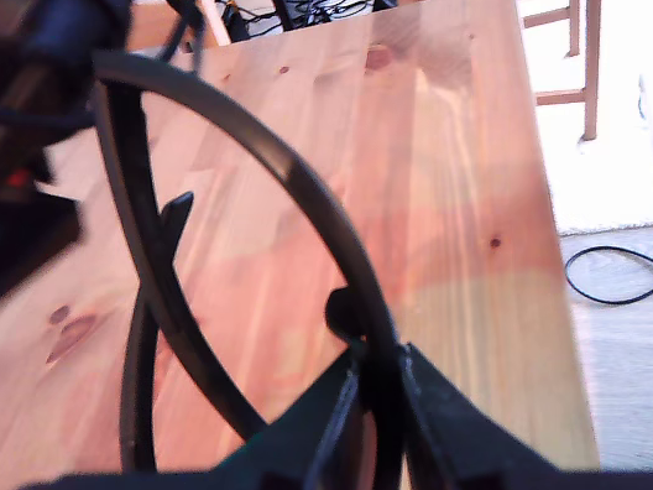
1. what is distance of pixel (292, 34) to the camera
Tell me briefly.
Depth: 58.3cm.
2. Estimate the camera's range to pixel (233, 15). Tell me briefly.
Roughly 132.1cm.
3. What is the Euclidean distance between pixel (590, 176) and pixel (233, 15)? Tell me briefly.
Roughly 92.6cm in a straight line.
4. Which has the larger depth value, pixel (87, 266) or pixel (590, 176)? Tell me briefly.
Probably pixel (590, 176).
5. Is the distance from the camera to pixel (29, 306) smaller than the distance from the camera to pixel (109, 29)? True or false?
False
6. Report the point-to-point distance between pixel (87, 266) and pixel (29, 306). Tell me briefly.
Somewhere around 4.7cm.
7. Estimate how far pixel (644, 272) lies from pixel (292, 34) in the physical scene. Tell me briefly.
89.4cm or so.
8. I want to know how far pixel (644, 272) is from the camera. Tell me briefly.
Close to 109.8cm.
